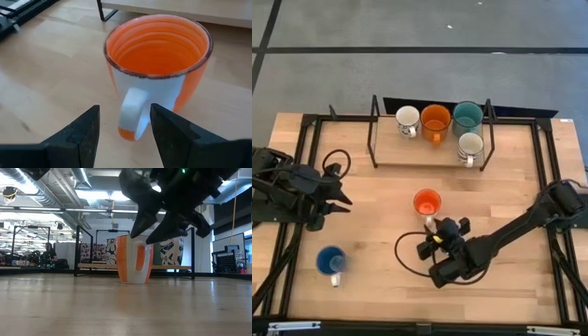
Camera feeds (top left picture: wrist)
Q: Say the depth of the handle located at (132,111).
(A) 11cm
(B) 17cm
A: A
